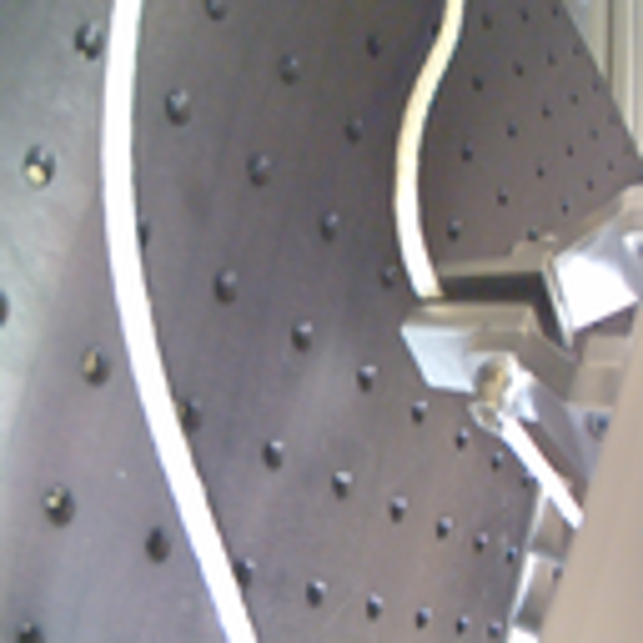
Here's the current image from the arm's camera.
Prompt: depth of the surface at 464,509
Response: It's 0.178 m away.

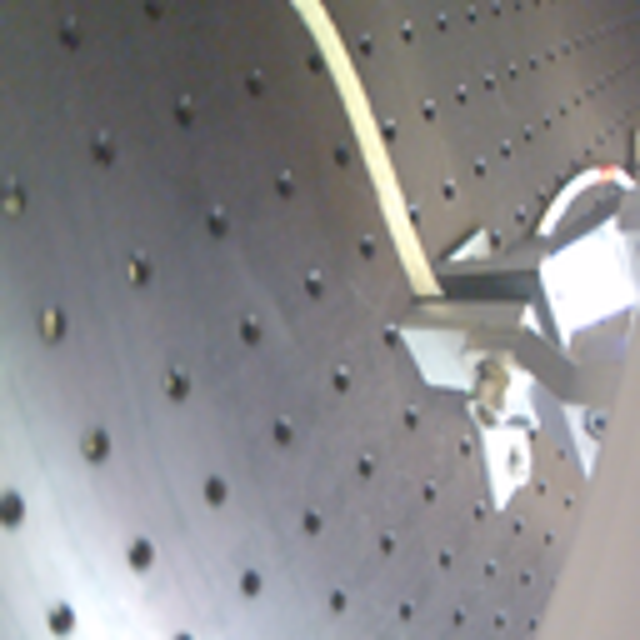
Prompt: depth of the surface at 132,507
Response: It's 0.123 m away.

